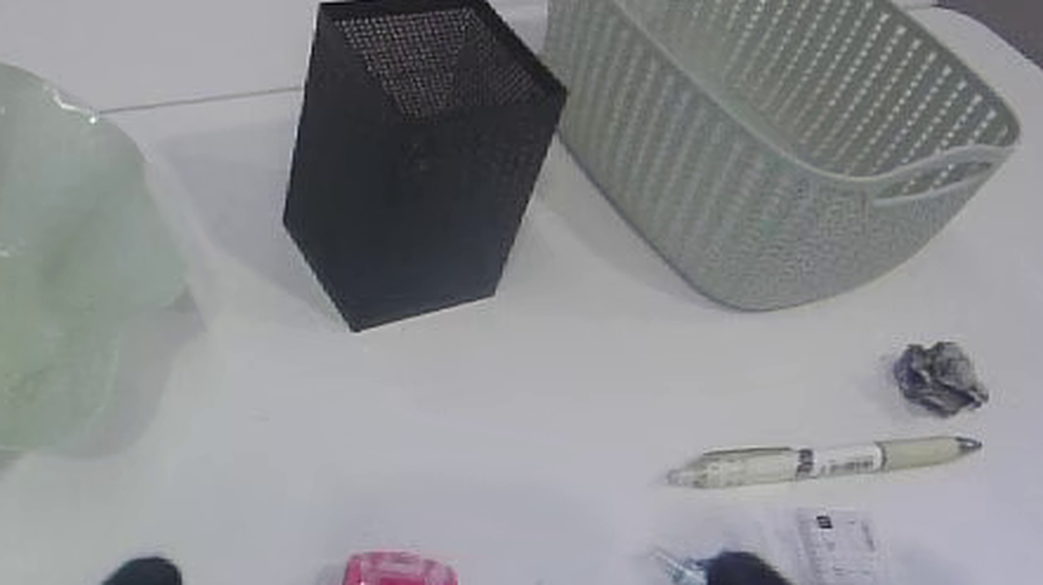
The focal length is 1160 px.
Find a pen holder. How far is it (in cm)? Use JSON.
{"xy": [428, 121], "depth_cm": 39.9}
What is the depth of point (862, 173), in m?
0.597
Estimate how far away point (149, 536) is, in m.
0.389
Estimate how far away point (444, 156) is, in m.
0.417
